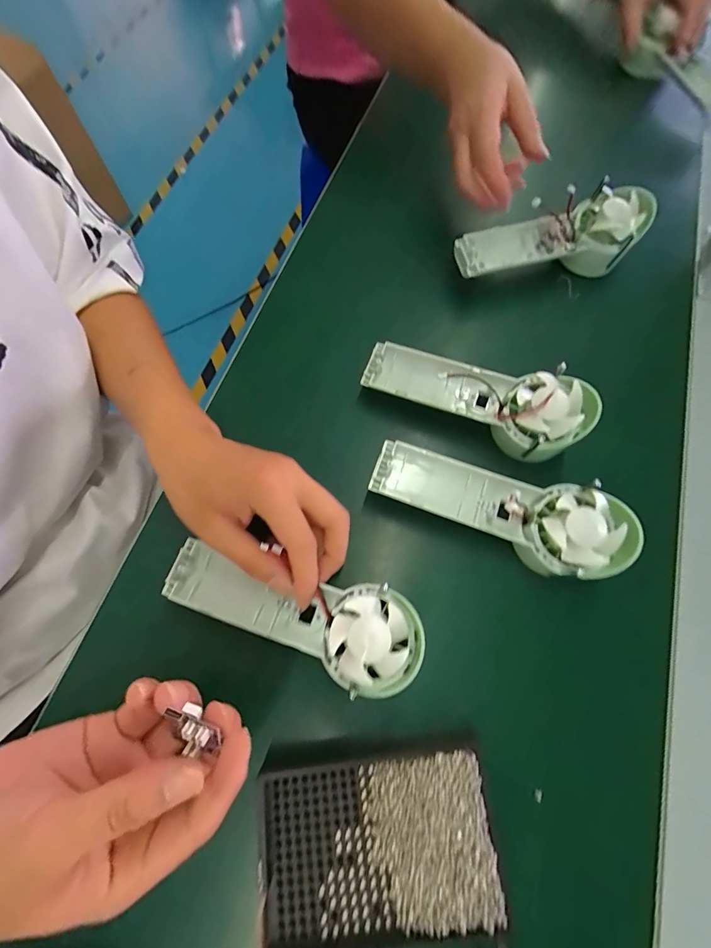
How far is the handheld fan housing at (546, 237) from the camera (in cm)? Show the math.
Endpoints: (461, 276), (656, 212)
Real span ≈ 19.1 cm
Apparent span = √((656 - 461)² + (276 - 212)²) = 205 px
Focal length ≈ 380 px
Depth = focal length × real span / apparent span = 380 × 19.1 / 205 = 35.4 cm
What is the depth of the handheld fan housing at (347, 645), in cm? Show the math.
Endpoints: (184, 544), (419, 669)
Real span ≈ 17.6 cm
Apparent span = √((419 - 184)² + (669 - 544)²) = 266 px
Depth = focal length × real span / apparent span = 380 × 17.6 / 266 = 25.1 cm
